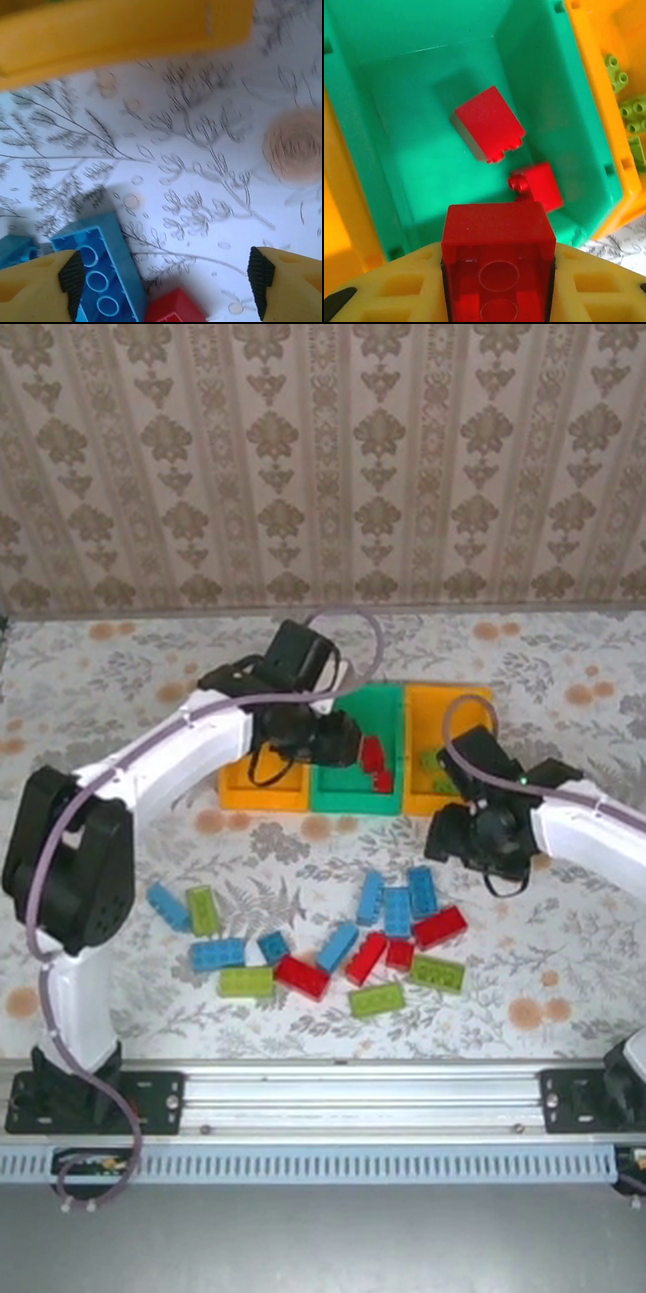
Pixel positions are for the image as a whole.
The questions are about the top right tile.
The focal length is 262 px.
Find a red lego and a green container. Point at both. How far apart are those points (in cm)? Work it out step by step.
Red lego: at (498, 231), depth ≈ 7.1 cm
Green container: at (410, 154), depth ≈ 18.3 cm
Gap across the image ≈ 6.4 cm
Depth gap = 18.3 − 7.1 = 11.2 cm
Total distance = √(gap across the image² + depth gap²) = √(6.4² + 11.2²) = 12.9 cm
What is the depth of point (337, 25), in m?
0.119
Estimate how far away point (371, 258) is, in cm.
10.6
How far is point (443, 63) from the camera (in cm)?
19.1
